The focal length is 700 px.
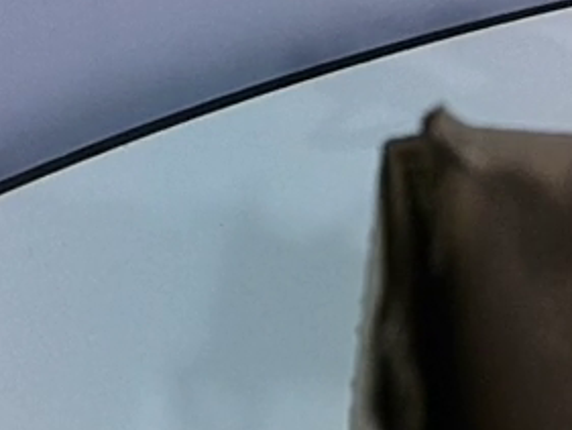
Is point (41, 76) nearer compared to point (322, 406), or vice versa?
point (322, 406)

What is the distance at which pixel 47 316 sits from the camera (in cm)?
30.6

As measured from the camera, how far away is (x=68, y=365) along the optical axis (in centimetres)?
28.5

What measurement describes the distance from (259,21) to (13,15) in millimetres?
172

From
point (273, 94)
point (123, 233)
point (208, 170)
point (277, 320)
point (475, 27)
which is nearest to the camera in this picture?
point (277, 320)

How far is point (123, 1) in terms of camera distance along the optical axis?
40.6cm

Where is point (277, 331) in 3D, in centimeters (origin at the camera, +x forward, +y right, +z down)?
(30.0, -0.4, 5.0)

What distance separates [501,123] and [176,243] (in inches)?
8.75

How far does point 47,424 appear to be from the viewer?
26.3 centimetres

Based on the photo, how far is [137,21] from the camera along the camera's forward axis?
42.0 centimetres

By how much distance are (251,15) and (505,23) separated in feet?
0.73

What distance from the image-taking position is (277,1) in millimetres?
473

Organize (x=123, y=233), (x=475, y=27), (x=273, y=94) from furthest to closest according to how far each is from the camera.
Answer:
(x=475, y=27) → (x=273, y=94) → (x=123, y=233)

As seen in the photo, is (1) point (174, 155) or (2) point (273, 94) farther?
(2) point (273, 94)

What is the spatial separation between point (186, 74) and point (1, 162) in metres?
0.14

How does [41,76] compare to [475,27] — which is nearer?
[41,76]

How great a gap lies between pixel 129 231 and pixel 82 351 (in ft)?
0.26

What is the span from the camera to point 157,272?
0.33 m

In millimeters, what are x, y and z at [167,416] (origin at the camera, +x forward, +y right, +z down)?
(267, -47, 79)

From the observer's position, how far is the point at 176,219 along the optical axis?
1.169 feet

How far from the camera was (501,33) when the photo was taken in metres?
0.54

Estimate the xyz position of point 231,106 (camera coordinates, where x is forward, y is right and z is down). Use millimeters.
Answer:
(440, -35, -68)
